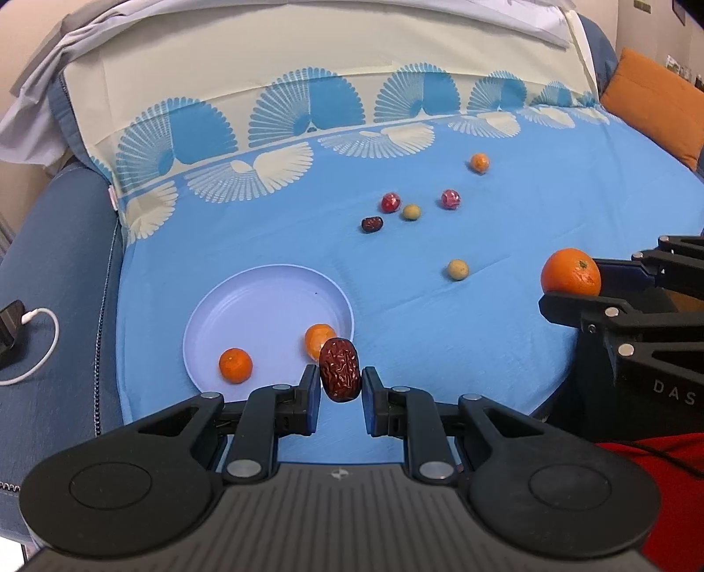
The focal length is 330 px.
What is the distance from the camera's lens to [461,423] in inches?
3.57

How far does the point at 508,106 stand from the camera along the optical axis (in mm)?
804

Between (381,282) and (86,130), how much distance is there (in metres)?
0.66

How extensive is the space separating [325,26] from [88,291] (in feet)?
2.23

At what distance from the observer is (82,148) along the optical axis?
18.37 inches

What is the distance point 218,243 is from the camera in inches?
19.71

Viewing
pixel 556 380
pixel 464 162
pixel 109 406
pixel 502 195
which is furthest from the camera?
pixel 464 162

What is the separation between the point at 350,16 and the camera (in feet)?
1.75

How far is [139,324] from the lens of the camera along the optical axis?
1.277 feet

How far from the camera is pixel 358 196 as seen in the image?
0.55 m

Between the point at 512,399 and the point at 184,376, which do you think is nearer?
the point at 512,399

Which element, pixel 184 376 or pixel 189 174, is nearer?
pixel 184 376

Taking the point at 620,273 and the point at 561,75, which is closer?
the point at 620,273

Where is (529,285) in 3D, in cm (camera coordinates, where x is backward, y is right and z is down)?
(-39.1, 25.3, -1.2)

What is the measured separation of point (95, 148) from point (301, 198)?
0.46 meters

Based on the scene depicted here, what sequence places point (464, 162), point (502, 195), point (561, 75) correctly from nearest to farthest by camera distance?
point (502, 195) < point (464, 162) < point (561, 75)

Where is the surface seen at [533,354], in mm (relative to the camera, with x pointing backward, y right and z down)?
(-332, 223, 71)

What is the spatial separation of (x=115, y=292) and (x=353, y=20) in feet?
2.38

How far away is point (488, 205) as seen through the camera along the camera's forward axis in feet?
1.66

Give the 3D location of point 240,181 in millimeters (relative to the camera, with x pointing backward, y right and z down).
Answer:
(-609, -205, -226)

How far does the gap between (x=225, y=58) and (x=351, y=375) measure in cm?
66.7

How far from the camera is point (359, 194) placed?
0.55m

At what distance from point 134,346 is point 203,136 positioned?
1.474ft
